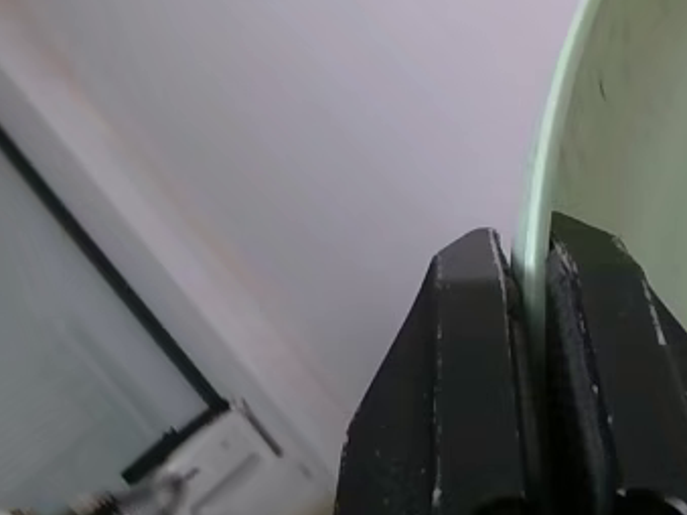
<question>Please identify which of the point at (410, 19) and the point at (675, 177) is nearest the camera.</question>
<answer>the point at (675, 177)</answer>
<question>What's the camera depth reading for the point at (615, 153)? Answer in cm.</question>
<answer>11.5 centimeters</answer>
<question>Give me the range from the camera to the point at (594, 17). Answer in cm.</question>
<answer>9.5 centimeters</answer>
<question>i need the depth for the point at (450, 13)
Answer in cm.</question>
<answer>79.9 centimeters</answer>
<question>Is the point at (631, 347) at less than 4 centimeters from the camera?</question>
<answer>no</answer>
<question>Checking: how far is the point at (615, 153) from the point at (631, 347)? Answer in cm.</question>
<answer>5.6 centimeters</answer>
